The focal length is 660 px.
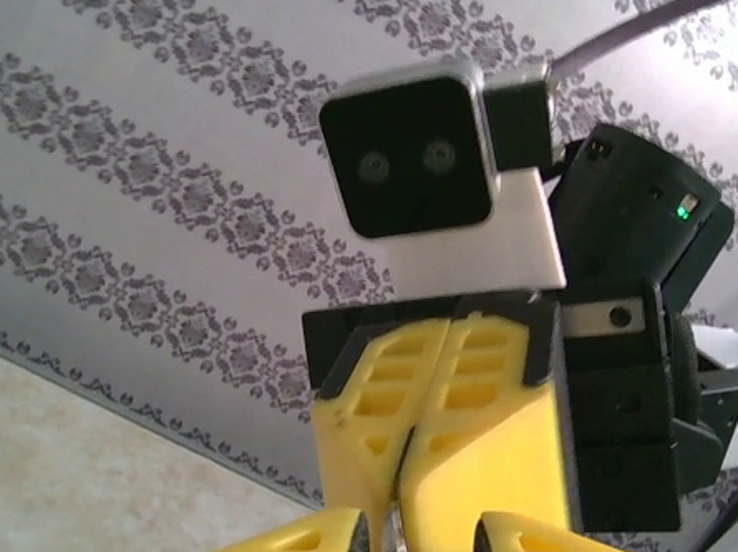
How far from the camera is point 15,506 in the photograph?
477 mm

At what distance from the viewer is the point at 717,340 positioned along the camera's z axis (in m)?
0.322

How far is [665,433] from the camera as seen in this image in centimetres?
16.6

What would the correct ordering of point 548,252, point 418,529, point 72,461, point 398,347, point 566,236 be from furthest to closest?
point 72,461
point 566,236
point 548,252
point 398,347
point 418,529

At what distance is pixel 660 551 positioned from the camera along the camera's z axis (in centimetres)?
76.4

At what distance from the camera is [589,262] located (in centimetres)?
23.9

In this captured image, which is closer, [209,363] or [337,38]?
[337,38]

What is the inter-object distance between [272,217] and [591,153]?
0.473 m

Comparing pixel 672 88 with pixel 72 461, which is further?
pixel 672 88

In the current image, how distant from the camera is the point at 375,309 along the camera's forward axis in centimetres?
18.9

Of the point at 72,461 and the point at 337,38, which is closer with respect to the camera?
the point at 72,461

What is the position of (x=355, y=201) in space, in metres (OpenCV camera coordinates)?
(-0.003, -0.020, 0.182)

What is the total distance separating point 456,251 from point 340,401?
0.070m

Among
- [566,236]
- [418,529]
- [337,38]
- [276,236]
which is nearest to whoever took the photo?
[418,529]

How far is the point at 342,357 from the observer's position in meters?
0.156

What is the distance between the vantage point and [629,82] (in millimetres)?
643

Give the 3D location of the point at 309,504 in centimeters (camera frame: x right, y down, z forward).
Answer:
(-6.7, 26.0, 73.7)

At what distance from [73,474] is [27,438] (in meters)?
0.051

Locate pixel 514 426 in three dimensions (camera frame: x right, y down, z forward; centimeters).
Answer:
(2.7, 2.7, 11.6)

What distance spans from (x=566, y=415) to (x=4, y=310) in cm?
71.5

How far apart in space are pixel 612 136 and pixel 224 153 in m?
0.493

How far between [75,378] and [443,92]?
675 mm

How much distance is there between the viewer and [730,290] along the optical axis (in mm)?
690
